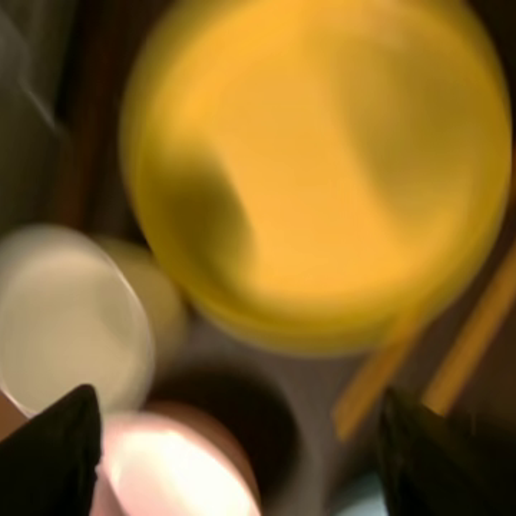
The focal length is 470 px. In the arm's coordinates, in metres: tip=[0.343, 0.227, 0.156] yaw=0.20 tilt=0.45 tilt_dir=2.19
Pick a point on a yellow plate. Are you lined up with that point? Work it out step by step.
Yellow plate: pixel (316, 136)
Spot straight below the gripper: (292, 315)
Offset right in the image ~ 0.012 m
Offset up in the image ~ 0.094 m
Image right, in the arm's axes = (cos(yaw), sin(yaw)) = (cos(0.20), sin(0.20)) = (0.980, 0.199)
Image up, in the arm's axes = (-sin(yaw), cos(yaw)) = (-0.199, 0.980)
Move = offset right * image right + offset up * image up = 0.012 * (0.980, 0.199) + 0.094 * (-0.199, 0.980) = (-0.007, 0.095) m
Goal = tip + move = (0.343, 0.227) + (-0.007, 0.095) = (0.336, 0.322) m
Length of the move = sqrt((-0.007)**2 + 0.095**2) = 0.095 m
Lined up (within 0.02 m)? 0.095 >= 0.02, so no
